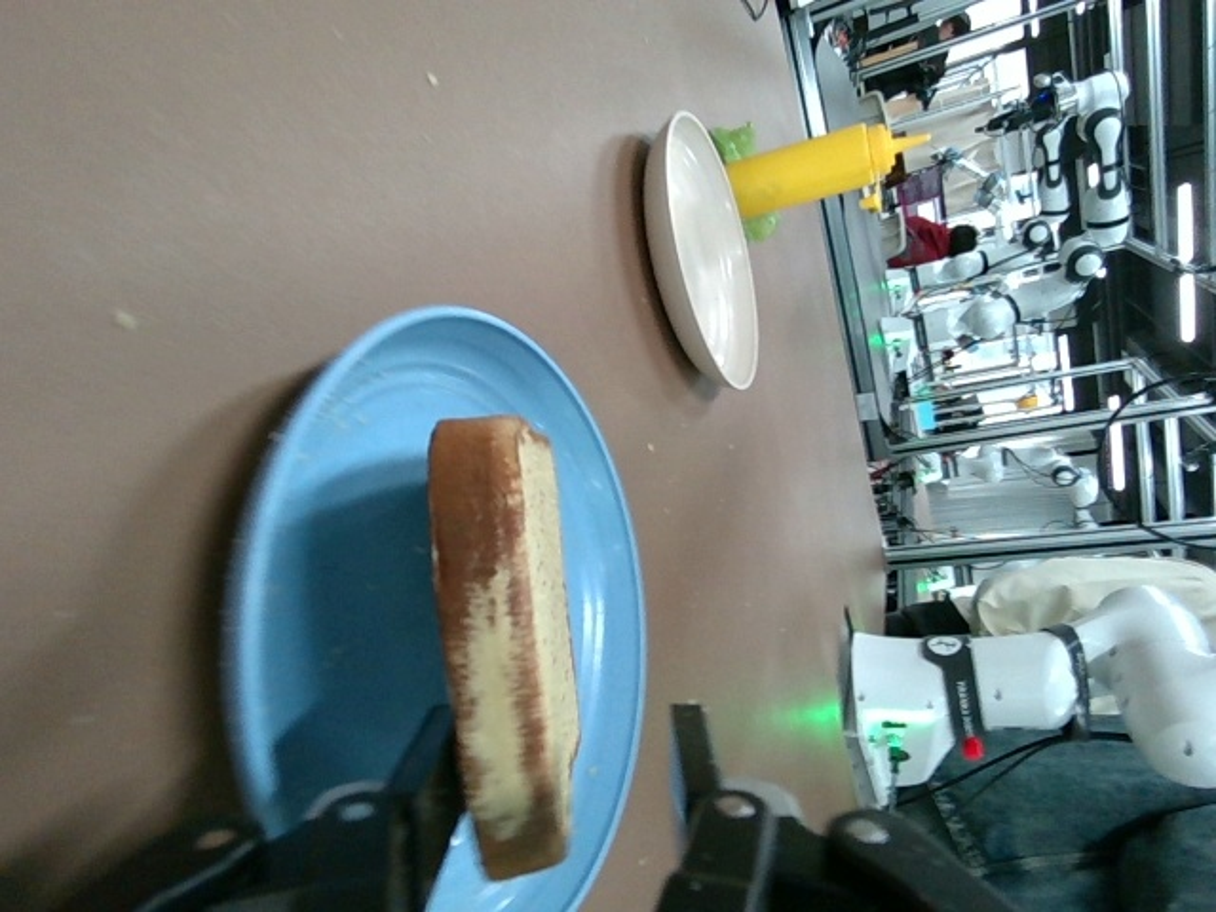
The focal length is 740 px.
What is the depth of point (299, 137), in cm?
21.8
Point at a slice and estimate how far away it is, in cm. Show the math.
Pixel: (504, 627)
Opposite edges: (485, 418), (527, 872)
Size in pixels = sqrt((527 - 485)**2 + (872 - 418)**2) = 456 px
Actual size ~ 9.3 cm
Depth = focal length * actual size / size in pixels = 740 * 9.3 / 456 = 15.1 cm
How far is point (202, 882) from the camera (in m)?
0.099
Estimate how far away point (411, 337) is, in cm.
22.5
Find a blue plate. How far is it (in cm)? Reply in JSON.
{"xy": [344, 570], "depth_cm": 20.2}
